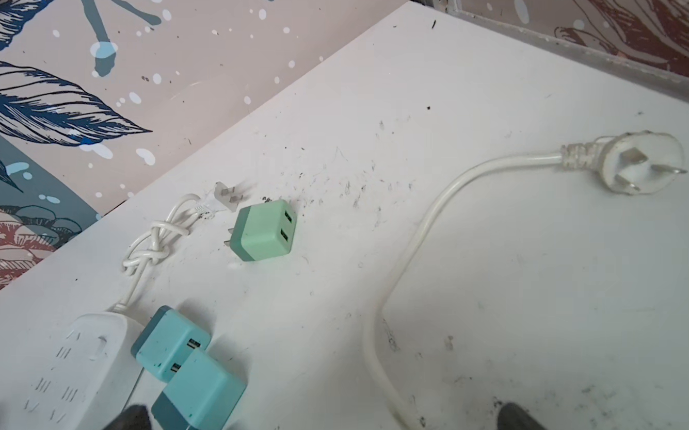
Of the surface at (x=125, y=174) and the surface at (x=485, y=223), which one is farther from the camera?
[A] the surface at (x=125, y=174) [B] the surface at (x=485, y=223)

[A]

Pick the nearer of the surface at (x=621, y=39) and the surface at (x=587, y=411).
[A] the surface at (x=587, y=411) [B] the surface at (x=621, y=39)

[A]

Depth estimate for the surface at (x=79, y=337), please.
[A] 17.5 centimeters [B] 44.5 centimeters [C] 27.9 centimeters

[C]

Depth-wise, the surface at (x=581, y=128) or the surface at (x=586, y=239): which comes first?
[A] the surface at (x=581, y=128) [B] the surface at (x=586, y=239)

[B]

